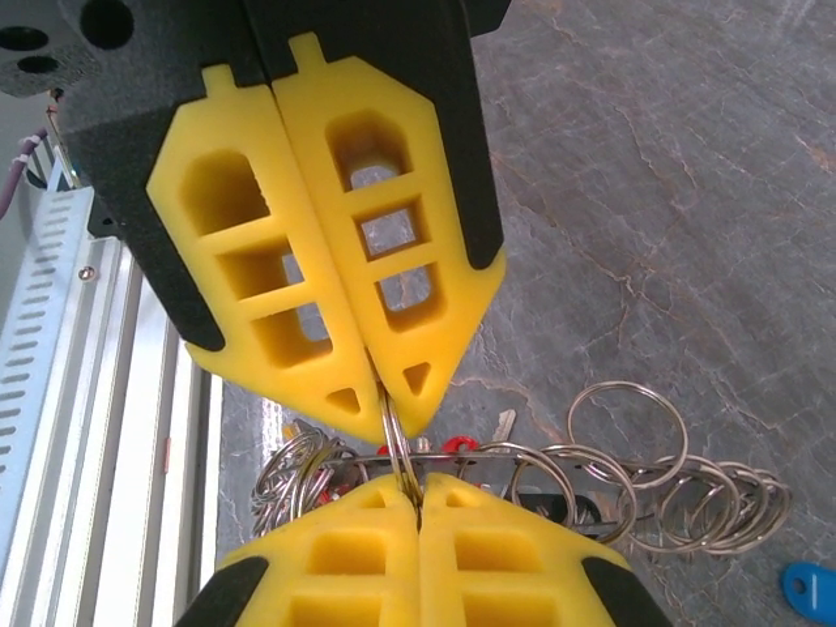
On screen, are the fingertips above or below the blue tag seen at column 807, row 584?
Above
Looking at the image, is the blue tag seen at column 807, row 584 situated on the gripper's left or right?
Right
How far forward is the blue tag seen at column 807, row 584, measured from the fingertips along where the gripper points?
About 2.9 inches
